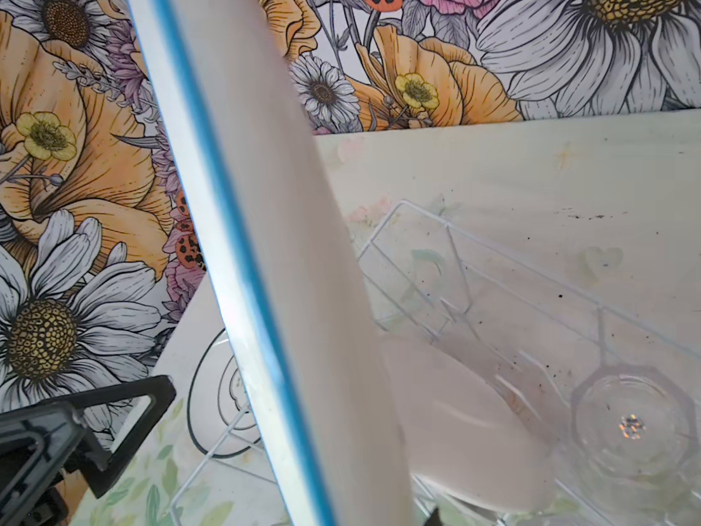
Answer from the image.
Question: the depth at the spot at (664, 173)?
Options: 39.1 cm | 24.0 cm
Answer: 39.1 cm

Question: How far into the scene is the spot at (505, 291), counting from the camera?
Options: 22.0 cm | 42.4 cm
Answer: 42.4 cm

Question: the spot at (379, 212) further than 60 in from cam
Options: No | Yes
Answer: No

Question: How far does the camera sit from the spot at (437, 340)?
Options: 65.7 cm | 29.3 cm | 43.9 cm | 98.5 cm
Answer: 43.9 cm

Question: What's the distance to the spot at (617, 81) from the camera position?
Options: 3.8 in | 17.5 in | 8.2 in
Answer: 17.5 in

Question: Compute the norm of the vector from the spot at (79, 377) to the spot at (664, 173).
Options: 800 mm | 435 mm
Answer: 800 mm

